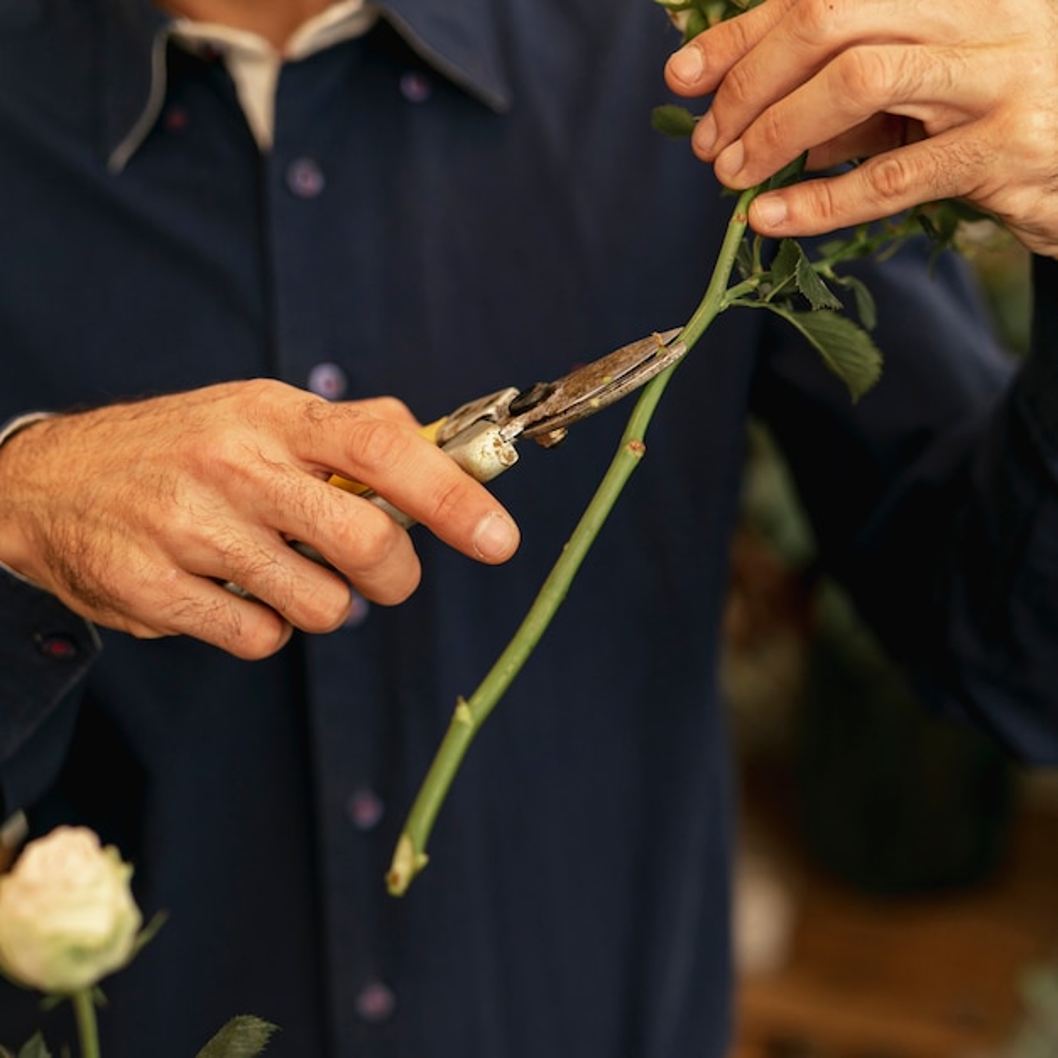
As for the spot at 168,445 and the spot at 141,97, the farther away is the spot at 141,97.
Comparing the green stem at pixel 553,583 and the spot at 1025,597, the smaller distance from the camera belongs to the green stem at pixel 553,583.
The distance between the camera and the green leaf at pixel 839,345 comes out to 79.4 centimetres.
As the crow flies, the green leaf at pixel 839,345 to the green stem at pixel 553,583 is 14.6 centimetres.
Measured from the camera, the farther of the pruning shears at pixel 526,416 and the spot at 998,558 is the spot at 998,558.
